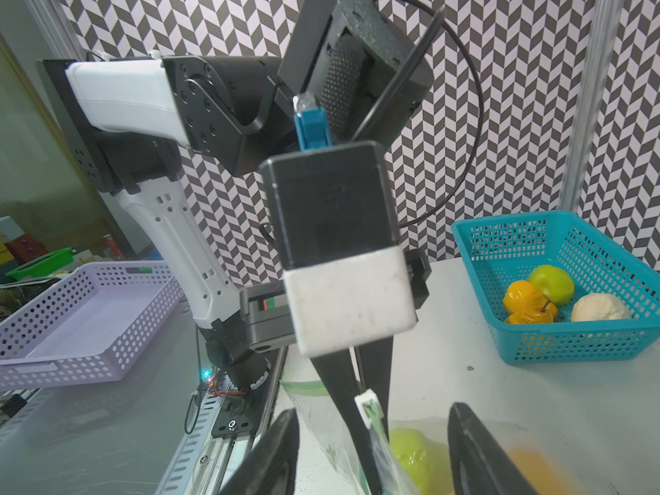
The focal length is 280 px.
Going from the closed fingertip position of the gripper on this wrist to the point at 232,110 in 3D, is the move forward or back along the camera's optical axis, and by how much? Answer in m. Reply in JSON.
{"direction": "forward", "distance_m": 0.096}

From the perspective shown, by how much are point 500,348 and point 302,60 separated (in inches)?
17.82

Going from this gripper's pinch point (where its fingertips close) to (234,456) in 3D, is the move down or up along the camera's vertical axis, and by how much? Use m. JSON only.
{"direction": "down", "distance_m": 0.217}

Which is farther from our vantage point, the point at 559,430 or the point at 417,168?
the point at 417,168

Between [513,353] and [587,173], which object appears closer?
[513,353]

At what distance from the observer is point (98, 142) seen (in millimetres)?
308

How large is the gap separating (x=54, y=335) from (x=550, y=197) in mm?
1218

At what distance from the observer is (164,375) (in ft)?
1.768

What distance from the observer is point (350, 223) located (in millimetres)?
68

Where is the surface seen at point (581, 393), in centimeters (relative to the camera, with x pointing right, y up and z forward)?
(35.8, -19.3, 36.3)

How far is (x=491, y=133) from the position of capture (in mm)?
582

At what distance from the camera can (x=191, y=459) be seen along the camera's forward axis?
1.296ft

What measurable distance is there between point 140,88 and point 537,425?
0.557 metres

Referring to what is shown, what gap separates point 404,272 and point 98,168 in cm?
36.6

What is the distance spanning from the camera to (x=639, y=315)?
396 millimetres

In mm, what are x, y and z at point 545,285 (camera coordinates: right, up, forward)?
(416, -67, 501)

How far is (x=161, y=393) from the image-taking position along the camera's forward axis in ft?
1.652

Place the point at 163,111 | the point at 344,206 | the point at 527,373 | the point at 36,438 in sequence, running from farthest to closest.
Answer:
the point at 36,438
the point at 527,373
the point at 163,111
the point at 344,206

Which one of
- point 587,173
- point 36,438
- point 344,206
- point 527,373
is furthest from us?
point 587,173

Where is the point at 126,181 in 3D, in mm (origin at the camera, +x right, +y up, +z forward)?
(-224, 68, 327)

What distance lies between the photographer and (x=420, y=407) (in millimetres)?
389

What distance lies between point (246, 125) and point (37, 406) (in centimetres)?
67.3

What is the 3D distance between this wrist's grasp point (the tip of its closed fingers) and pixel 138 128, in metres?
0.298

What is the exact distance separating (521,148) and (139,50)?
79.2cm

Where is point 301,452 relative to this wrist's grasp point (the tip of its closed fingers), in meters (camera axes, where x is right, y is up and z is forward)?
(-0.049, -0.208, 0.282)

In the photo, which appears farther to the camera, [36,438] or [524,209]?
[524,209]

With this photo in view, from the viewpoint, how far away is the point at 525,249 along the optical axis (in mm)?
633
